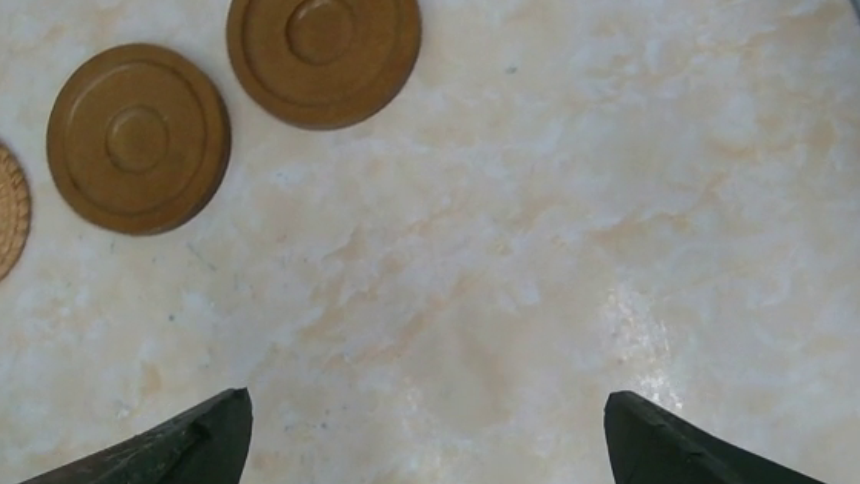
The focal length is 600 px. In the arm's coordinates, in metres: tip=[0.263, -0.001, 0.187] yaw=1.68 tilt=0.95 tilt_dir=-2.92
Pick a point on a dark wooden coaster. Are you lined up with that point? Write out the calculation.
Dark wooden coaster: at (324, 22)
Where the gripper would land, going straight down: (480, 371)
Gap right in the image ≈ -0.086 m
Gap up in the image ≈ 0.189 m
Image right, in the arm's axes = (cos(yaw), sin(yaw)) = (cos(1.68), sin(1.68)) = (-0.109, 0.994)
Image up, in the arm's axes = (-sin(yaw), cos(yaw)) = (-0.994, -0.109)
Move = gap right × image right + gap up × image up = -0.086 × (-0.109, 0.994) + 0.189 × (-0.994, -0.109) = (-0.178, -0.106) m
Goal = tip + move = (0.263, -0.001) + (-0.178, -0.106) = (0.085, -0.107) m
Length of the move = √((-0.178)² + (-0.106)²) = 0.207 m
Lined up (within 0.02 m)? 0.207 ≥ 0.02, so no
